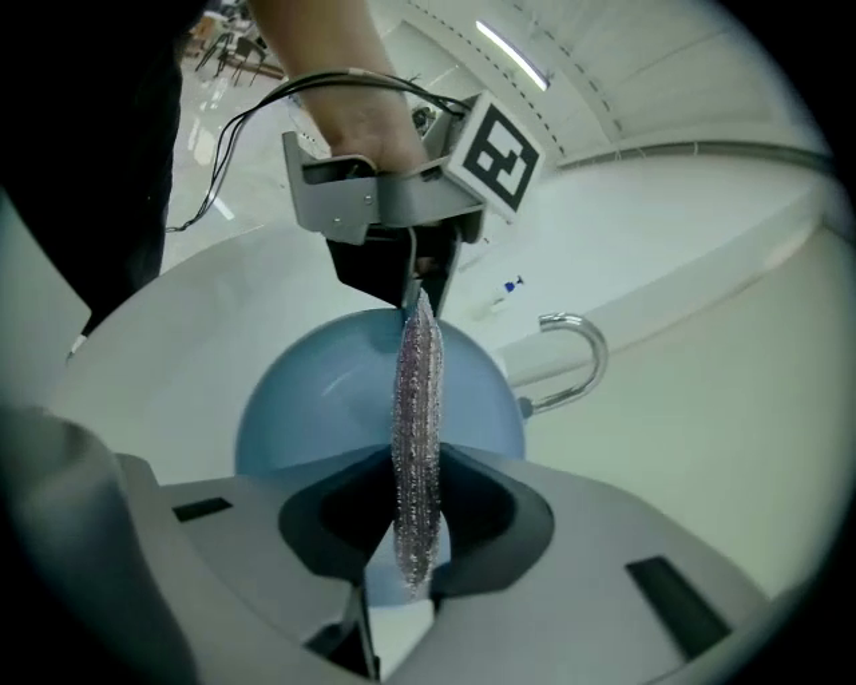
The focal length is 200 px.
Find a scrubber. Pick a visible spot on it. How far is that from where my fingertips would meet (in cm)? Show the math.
Where the fingertips would meet: at (410, 437), depth ≈ 10.7 cm
Scrubber: at (416, 442), depth ≈ 8.5 cm
Forward = object depth - fingertip depth = 8.5 - 10.7 = -2.2 cm
Right of the fingertips ≈ 0.4 cm
Down from the fingertips ≈ -0.9 cm
Total distance = √(forward² + right² + down²) = √((-2.2)² + 0.4² + (-0.9)²) = 2.4 cm
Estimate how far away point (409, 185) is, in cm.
8.7
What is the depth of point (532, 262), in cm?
79.0
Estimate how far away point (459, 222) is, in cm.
11.8
